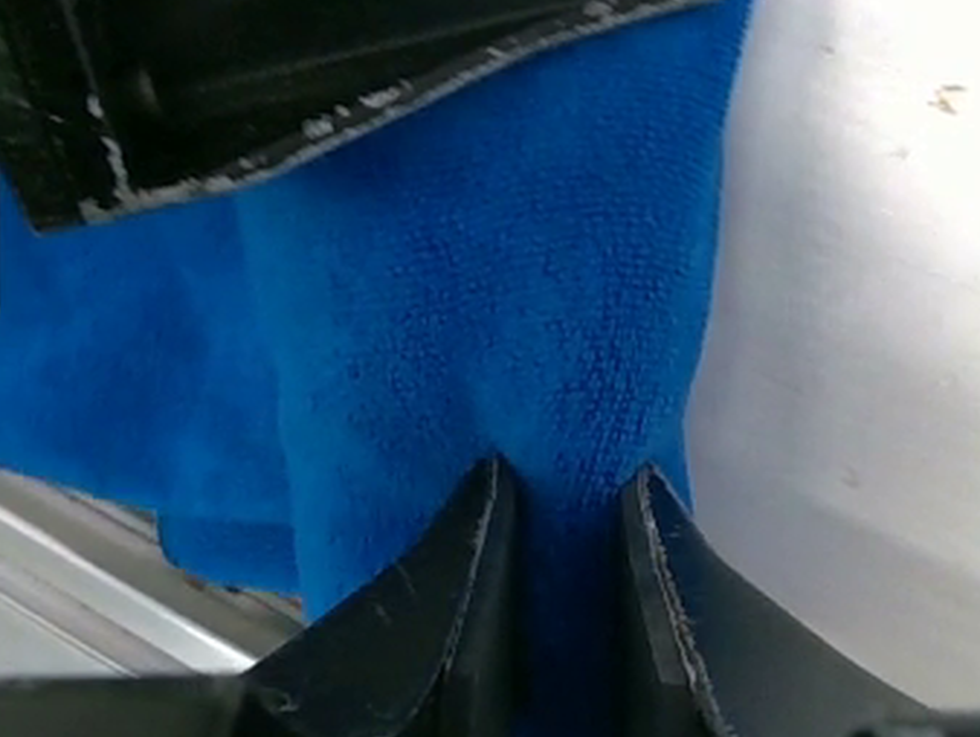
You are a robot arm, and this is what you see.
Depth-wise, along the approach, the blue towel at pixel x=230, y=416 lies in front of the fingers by 31 mm.
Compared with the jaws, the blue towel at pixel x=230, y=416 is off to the left.
